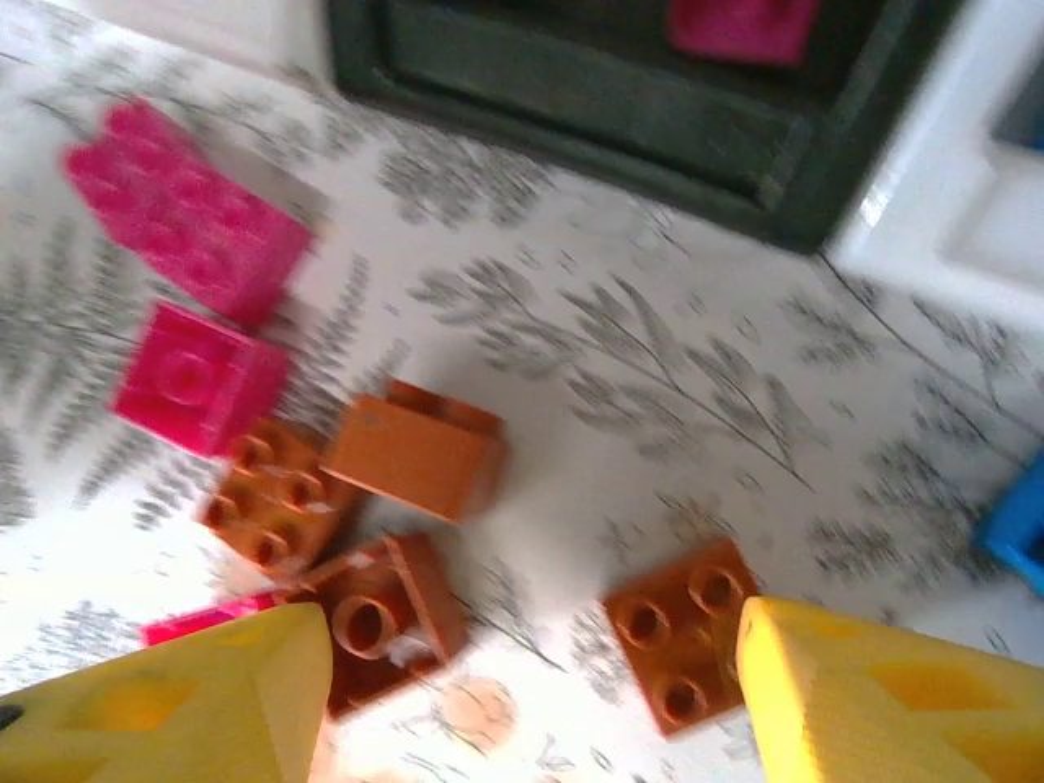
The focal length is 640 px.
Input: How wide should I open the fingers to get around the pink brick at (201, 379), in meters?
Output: 0.035 meters.
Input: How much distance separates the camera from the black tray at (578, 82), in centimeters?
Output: 12.8 centimeters.
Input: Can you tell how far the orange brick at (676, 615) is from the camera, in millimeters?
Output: 129 millimeters.
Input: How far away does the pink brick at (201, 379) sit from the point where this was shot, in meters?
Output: 0.160 meters.
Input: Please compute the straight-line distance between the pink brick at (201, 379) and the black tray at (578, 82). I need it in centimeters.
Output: 11.4 centimeters.
